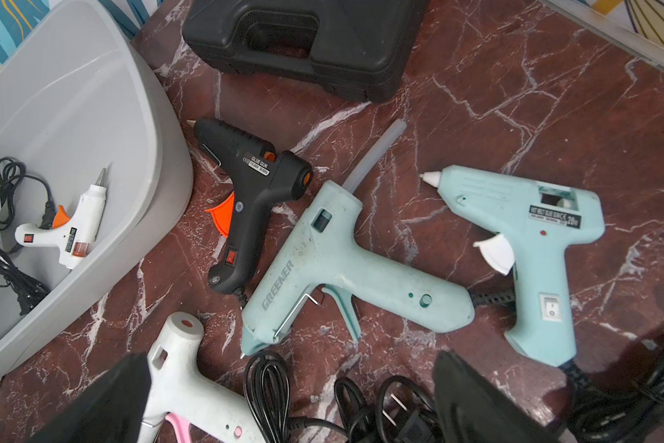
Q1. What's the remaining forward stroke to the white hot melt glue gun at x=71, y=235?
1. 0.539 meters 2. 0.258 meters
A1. 2. 0.258 meters

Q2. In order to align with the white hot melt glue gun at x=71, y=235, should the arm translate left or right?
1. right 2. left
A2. 2. left

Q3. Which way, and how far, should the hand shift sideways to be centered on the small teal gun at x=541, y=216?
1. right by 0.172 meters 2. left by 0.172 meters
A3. 1. right by 0.172 meters

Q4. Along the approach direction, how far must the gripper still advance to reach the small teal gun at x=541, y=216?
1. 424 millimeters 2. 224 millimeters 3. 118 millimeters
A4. 3. 118 millimeters

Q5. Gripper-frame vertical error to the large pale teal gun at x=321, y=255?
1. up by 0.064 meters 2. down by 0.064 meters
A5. 2. down by 0.064 meters

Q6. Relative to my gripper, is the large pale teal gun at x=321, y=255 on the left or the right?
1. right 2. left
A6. 1. right

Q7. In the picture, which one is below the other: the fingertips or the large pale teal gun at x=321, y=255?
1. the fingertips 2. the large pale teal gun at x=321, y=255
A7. 1. the fingertips

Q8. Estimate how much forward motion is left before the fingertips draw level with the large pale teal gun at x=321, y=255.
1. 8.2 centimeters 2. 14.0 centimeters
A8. 2. 14.0 centimeters

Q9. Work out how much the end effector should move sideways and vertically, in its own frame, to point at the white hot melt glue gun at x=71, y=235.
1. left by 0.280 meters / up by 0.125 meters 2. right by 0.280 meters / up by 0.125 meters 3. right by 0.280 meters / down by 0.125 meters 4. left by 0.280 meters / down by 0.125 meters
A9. 4. left by 0.280 meters / down by 0.125 meters

